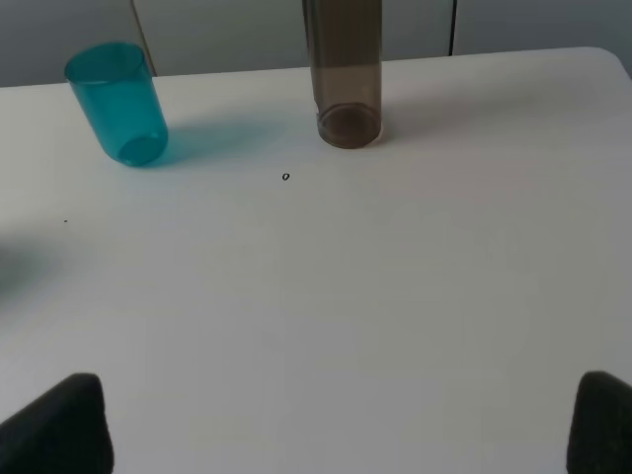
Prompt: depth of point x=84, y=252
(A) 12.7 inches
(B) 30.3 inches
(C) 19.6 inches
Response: (C) 19.6 inches

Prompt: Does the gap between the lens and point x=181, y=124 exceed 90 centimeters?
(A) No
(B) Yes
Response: (A) No

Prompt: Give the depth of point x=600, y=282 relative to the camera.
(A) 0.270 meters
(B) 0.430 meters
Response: (B) 0.430 meters

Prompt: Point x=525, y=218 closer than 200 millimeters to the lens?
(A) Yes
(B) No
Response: (B) No

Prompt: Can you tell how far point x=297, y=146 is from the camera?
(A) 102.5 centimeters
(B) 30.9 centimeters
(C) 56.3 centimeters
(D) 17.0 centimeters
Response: (C) 56.3 centimeters

